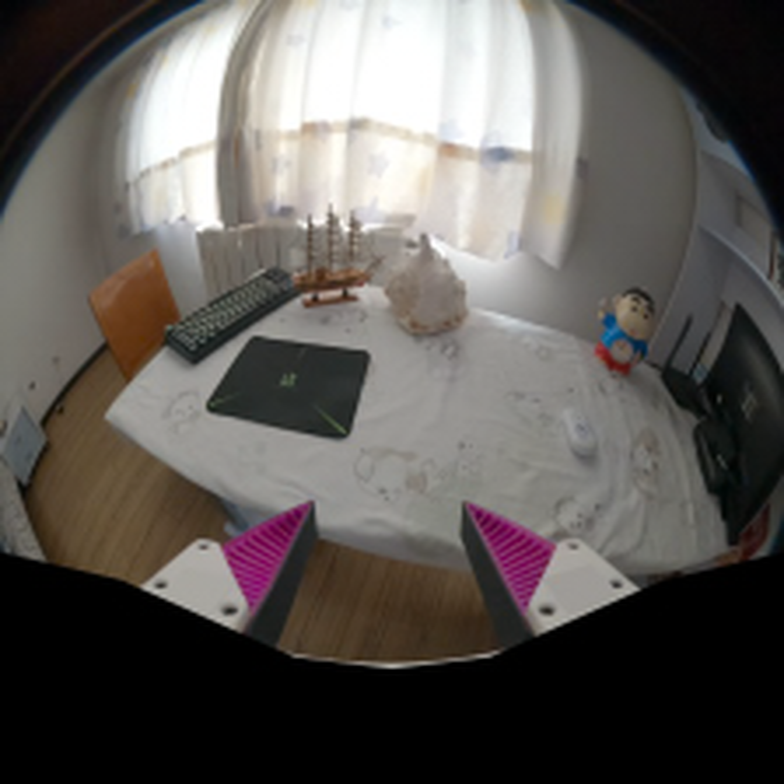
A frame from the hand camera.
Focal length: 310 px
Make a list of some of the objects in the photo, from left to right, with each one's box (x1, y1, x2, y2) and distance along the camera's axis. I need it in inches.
- black keyboard: [164, 270, 301, 364]; 21.6 in
- white radiator: [196, 220, 402, 301]; 38.6 in
- black laptop: [206, 336, 371, 438]; 19.7 in
- wooden model ship: [294, 206, 382, 308]; 25.8 in
- large white seashell: [385, 234, 469, 332]; 23.7 in
- white computer mouse: [560, 410, 598, 458]; 17.9 in
- cartoon boy figurine: [595, 287, 654, 374]; 21.2 in

